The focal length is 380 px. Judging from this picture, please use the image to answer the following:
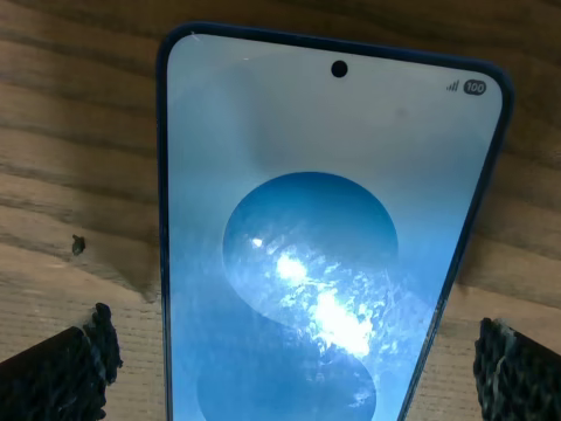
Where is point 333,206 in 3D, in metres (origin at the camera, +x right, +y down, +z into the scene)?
(0.013, -0.001, 0.089)

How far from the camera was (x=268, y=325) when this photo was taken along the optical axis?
10.5 centimetres

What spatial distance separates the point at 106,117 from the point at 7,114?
0.078 ft

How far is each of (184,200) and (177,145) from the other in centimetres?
1.3

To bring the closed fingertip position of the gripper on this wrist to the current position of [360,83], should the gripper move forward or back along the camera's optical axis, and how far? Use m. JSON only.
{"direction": "back", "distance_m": 0.017}

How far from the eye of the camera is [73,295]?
11.4 centimetres

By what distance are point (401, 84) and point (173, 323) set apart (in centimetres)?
8.5

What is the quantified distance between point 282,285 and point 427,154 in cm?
4.8

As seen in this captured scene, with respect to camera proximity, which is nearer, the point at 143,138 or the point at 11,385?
the point at 11,385

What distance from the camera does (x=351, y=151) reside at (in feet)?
0.275

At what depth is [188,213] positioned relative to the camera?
0.092m

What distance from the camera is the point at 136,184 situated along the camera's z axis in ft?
0.324

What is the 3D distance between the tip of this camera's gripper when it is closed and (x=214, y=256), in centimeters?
3.0

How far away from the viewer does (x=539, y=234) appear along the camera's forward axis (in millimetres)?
99

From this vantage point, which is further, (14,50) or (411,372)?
(411,372)

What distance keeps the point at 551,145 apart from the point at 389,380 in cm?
7.8

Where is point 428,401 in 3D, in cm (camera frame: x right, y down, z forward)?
(5.0, 6.5, 12.5)

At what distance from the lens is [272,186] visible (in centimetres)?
8.8

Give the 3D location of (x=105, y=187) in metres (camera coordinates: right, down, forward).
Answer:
(-0.045, -0.006, 0.100)

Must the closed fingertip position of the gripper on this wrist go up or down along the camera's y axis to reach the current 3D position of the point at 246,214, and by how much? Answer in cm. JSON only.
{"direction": "up", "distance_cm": 3.3}

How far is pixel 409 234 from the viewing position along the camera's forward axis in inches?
3.59

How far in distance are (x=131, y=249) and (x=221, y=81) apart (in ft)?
0.180

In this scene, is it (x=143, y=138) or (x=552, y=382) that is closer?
(x=552, y=382)

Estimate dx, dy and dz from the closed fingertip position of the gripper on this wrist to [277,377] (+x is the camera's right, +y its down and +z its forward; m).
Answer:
(-0.005, 0.015, 0.017)

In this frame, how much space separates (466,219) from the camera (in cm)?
8.9
